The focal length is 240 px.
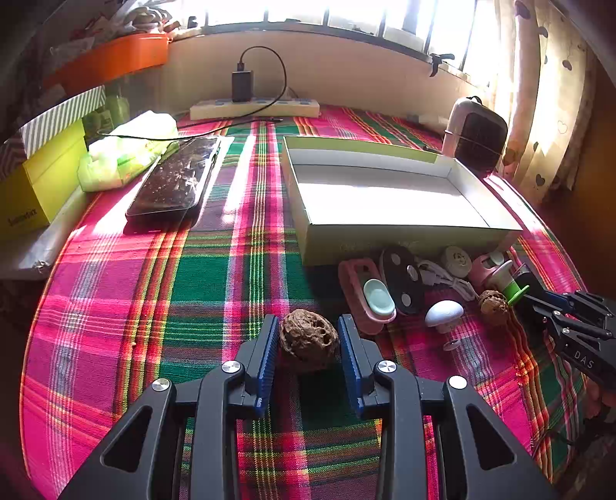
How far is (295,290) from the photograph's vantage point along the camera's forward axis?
14.9 centimetres

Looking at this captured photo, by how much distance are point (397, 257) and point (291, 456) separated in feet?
0.43

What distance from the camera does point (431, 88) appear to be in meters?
0.46

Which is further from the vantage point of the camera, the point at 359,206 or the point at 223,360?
the point at 359,206

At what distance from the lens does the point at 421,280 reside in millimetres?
151

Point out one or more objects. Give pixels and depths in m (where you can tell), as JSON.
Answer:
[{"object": "plaid cloth", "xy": [215, 277], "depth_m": 0.148}, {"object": "black charger", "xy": [242, 86], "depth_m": 0.357}, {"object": "dark phone", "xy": [175, 180], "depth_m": 0.198}, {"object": "white cable", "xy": [446, 279]}, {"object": "walnut", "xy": [308, 340], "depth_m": 0.103}, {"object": "mint insert", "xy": [366, 295], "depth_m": 0.125}]

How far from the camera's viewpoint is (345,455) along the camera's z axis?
8.7 cm

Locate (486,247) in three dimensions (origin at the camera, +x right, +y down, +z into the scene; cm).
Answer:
(17.6, -1.3, 18.6)

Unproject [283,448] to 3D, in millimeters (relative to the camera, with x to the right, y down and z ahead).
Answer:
(-12, 90, 87)

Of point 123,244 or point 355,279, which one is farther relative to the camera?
point 123,244

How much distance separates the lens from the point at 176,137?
0.26 meters

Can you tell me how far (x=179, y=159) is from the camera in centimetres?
22.7

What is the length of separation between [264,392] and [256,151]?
273mm

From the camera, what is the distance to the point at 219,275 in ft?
0.49

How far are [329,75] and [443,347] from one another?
0.60m

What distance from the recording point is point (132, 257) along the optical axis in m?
0.15

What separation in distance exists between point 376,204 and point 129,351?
233 mm

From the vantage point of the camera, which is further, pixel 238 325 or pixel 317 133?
pixel 317 133
